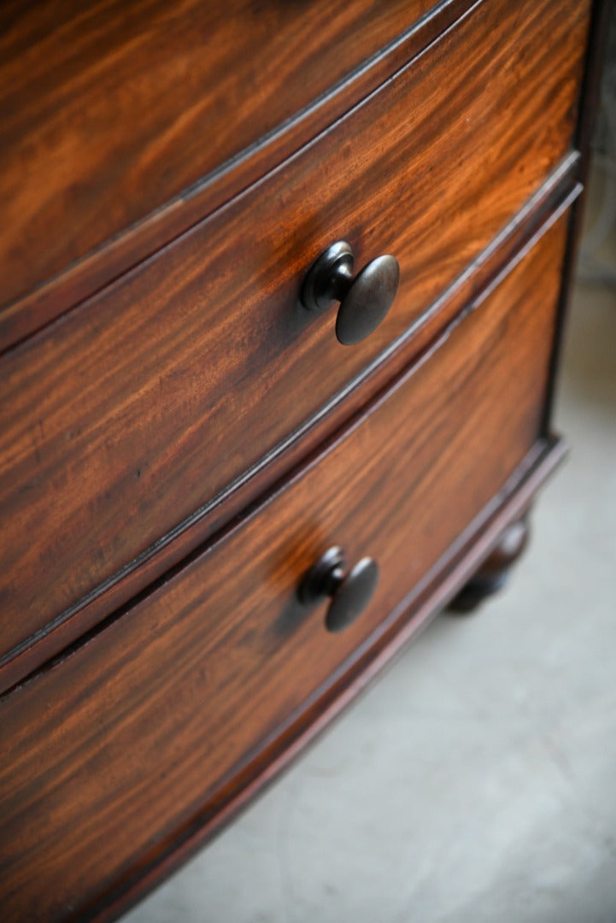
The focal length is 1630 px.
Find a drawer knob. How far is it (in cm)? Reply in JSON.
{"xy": [351, 291], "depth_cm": 86.2}
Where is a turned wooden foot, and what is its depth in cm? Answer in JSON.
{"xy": [493, 568], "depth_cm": 135.5}
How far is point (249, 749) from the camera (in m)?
1.11
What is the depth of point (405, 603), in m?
1.20
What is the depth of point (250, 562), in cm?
97.1
